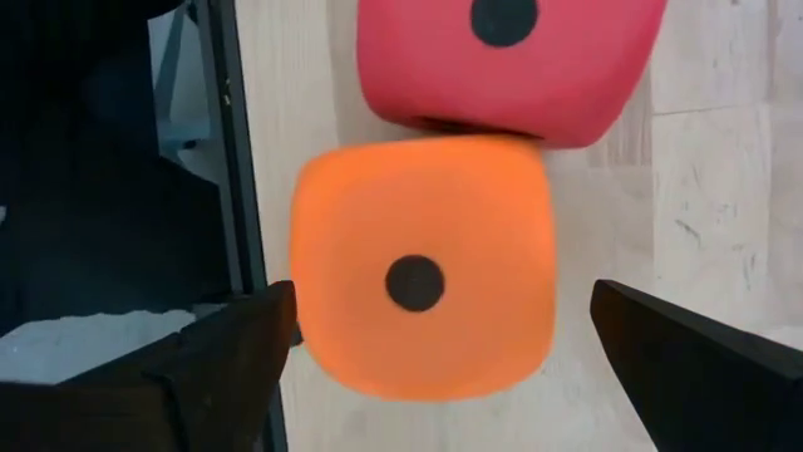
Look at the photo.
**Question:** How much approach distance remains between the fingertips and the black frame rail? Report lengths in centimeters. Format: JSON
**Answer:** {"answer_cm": 9.2}

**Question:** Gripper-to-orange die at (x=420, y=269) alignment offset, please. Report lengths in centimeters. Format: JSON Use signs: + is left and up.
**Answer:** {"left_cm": 0.6, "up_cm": 0.5}

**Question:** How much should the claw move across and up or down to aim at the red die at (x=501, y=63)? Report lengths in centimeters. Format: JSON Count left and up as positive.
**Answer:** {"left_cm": -1.4, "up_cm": 5.9}

